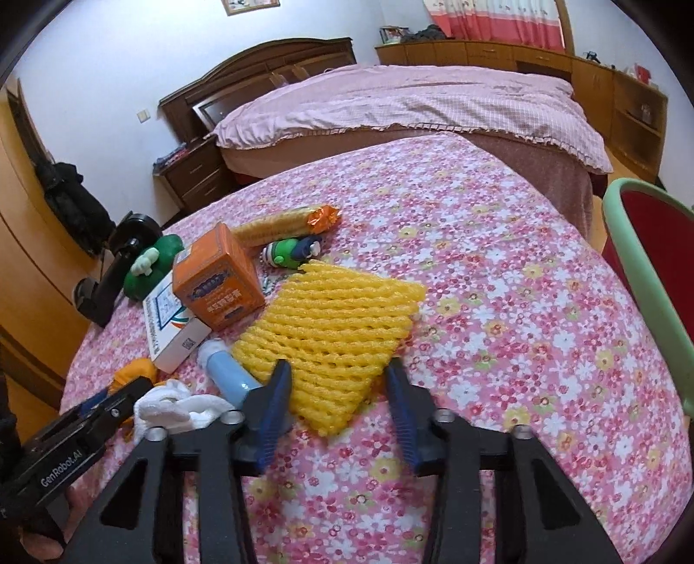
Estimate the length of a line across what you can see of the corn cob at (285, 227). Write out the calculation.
Real size ≈ 2.0 cm
Opposite edges: (283, 211), (288, 238)
Apparent size = sqrt((288 - 283)^2 + (238 - 211)^2) = 27 px
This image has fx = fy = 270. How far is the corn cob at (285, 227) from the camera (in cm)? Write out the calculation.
Depth = focal length * real size / apparent size = 270 * 2.0 / 27 = 20.0 cm
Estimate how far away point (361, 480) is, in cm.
9.4
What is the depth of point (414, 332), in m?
0.132
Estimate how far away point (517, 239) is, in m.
0.146
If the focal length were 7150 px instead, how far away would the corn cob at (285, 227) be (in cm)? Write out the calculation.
Depth = focal length * real size / apparent size = 7150 * 2.0 / 27 = 529.6 cm
